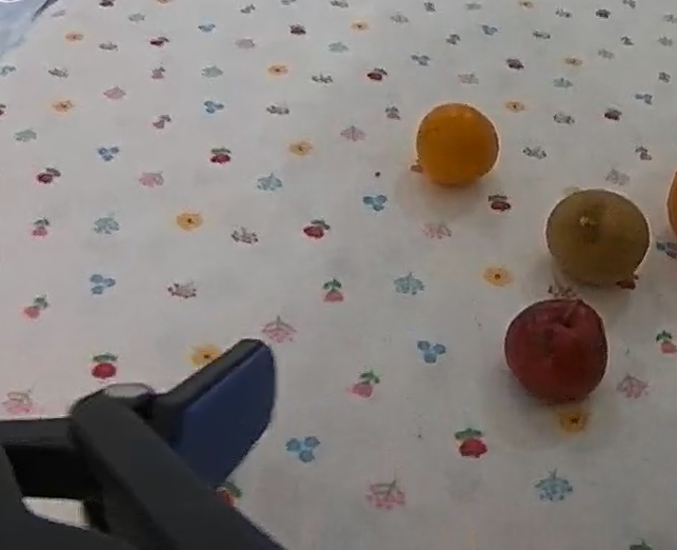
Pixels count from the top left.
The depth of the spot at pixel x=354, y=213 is 9.1 inches.
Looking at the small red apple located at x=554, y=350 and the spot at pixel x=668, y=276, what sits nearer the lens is the small red apple located at x=554, y=350.
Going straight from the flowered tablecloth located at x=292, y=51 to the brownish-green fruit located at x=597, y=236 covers 6.0 inches.
